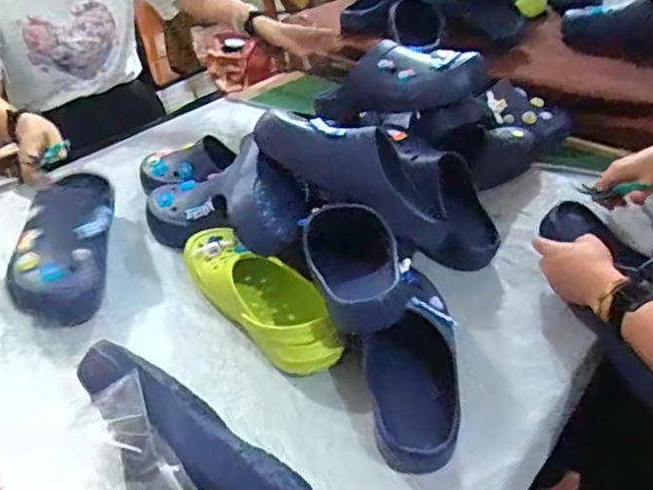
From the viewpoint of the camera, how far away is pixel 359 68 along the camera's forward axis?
1.02 m

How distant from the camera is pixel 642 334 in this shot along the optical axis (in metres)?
0.62

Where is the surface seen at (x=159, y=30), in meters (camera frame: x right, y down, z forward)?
(-0.453, -0.582, 1.658)

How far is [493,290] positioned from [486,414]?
200 mm

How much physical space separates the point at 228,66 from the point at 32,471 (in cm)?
122.9

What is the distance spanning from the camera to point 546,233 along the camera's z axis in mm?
802

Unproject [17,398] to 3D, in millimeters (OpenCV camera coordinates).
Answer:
(-353, 176, 701)

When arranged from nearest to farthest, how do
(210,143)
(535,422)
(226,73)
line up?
(535,422)
(210,143)
(226,73)

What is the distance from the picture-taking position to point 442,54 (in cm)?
88.2

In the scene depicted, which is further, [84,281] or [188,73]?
[188,73]

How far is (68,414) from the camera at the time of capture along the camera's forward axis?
0.68 meters

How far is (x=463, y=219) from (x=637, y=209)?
25.7 cm

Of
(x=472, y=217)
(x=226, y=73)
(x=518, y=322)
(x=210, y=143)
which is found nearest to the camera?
(x=518, y=322)

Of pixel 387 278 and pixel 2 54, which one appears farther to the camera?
pixel 2 54

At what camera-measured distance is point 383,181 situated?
0.79m

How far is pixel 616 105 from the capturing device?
0.98m

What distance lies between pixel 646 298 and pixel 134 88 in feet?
3.74

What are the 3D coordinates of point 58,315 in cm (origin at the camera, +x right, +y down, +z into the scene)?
(-32.3, 8.5, 74.0)

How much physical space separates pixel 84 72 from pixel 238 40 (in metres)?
0.51

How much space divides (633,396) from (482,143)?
43.4 centimetres

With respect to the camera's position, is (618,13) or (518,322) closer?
(518,322)

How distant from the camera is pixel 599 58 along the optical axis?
1191mm

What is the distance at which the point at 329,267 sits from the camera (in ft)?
2.26
